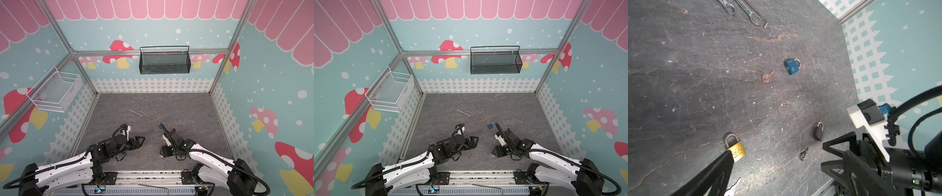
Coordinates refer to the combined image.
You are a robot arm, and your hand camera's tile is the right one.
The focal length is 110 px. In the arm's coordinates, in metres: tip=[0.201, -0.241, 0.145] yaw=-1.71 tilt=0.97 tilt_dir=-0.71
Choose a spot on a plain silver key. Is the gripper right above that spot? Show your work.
Plain silver key: at (731, 190)
Going straight down, the gripper lands at: (739, 144)
Offset right in the picture ≈ -0.002 m
Offset up in the picture ≈ -0.064 m
Picture right, in the arm's axes = (cos(yaw), sin(yaw)) = (cos(-1.71), sin(-1.71)) = (-0.139, -0.990)
Picture up, in the arm's axes = (-sin(yaw), cos(yaw)) = (0.990, -0.139)
Move = offset right · picture right + offset up · picture up = -0.002 · (-0.139, -0.990) + (-0.064) · (0.990, -0.139) = (-0.063, 0.011) m
Goal = tip + move = (0.201, -0.241) + (-0.063, 0.011) = (0.138, -0.230) m
Length of the move = √((-0.063)² + 0.011²) = 0.064 m
Lined up (within 0.02 m)? 0.064 ≥ 0.02, so no
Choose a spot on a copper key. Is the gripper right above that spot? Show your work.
Copper key: at (767, 77)
Going straight down, the gripper lands at: (739, 144)
Offset right in the picture ≈ 0.049 m
Offset up in the picture ≈ 0.137 m
Picture right, in the arm's axes = (cos(yaw), sin(yaw)) = (cos(-1.71), sin(-1.71)) = (-0.139, -0.990)
Picture up, in the arm's axes = (-sin(yaw), cos(yaw)) = (0.990, -0.139)
Move = offset right · picture right + offset up · picture up = 0.049 · (-0.139, -0.990) + 0.137 · (0.990, -0.139) = (0.129, -0.068) m
Goal = tip + move = (0.201, -0.241) + (0.129, -0.068) = (0.330, -0.309) m
Length of the move = √(0.129² + (-0.068)²) = 0.146 m
Lined up (within 0.02 m)? 0.146 ≥ 0.02, so no
